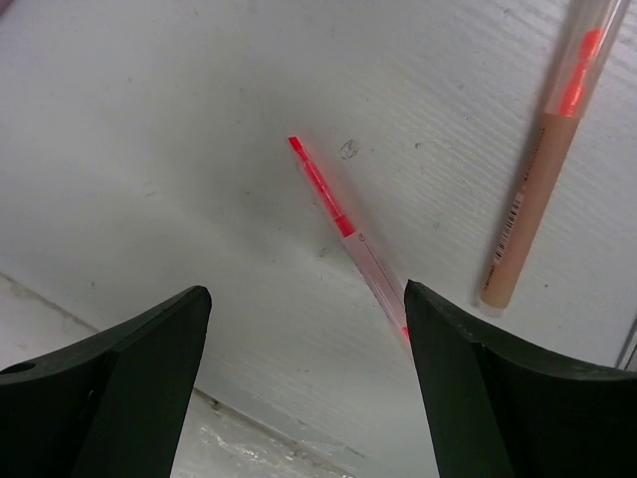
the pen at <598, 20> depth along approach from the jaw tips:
5.1 centimeters
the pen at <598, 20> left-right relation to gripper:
Right
